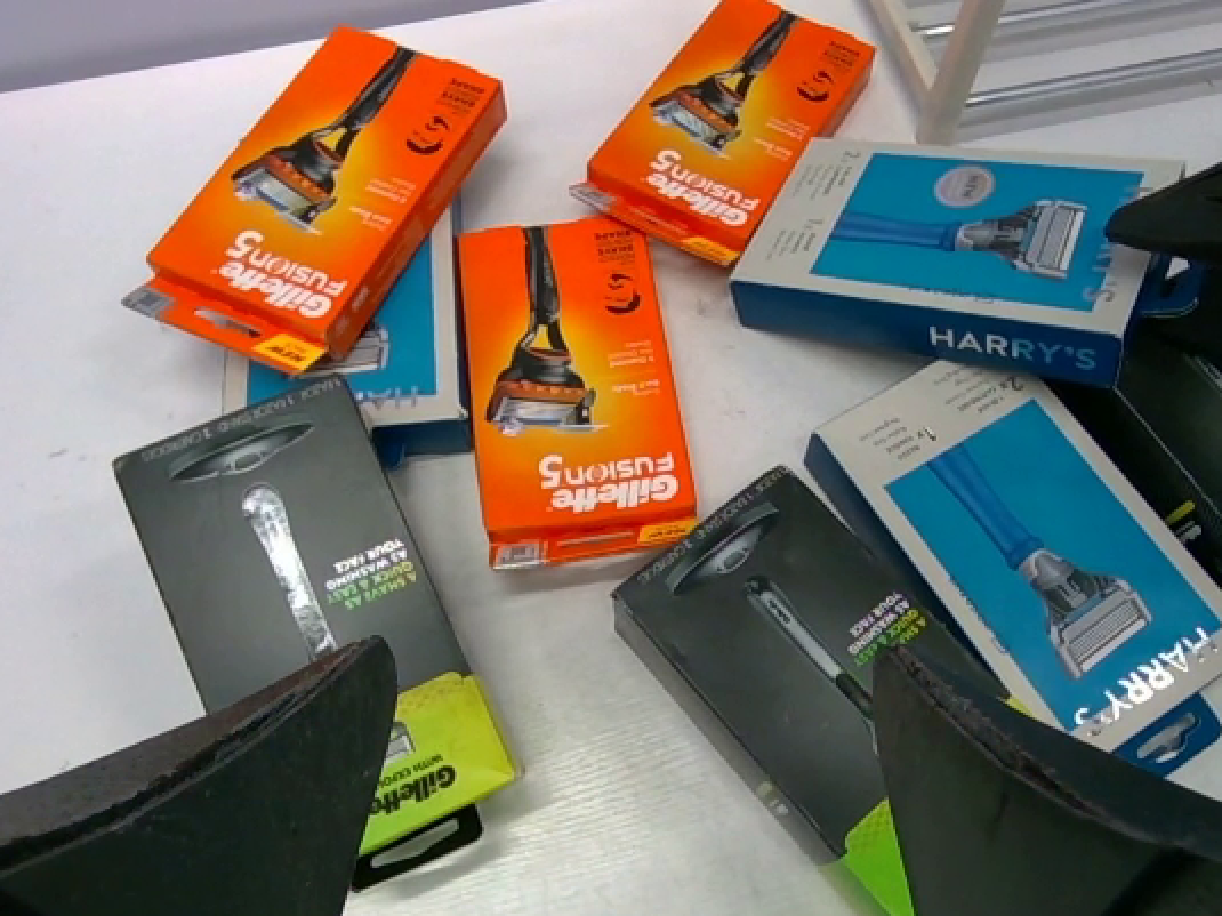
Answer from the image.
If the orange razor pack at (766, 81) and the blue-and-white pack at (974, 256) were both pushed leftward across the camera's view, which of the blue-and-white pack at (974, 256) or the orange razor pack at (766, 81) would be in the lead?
the orange razor pack
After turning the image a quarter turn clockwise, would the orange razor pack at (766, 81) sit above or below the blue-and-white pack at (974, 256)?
above
